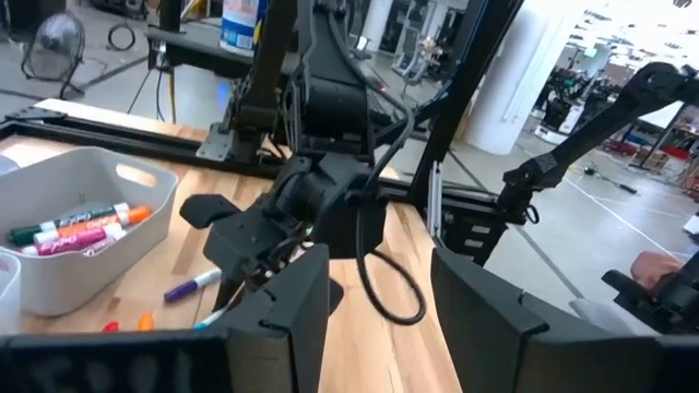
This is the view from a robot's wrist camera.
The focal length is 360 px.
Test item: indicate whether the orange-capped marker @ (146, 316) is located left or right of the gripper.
Left
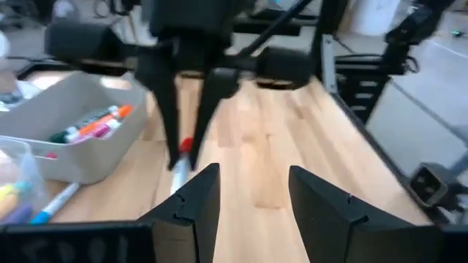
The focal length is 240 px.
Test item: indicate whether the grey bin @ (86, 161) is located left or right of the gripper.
Left
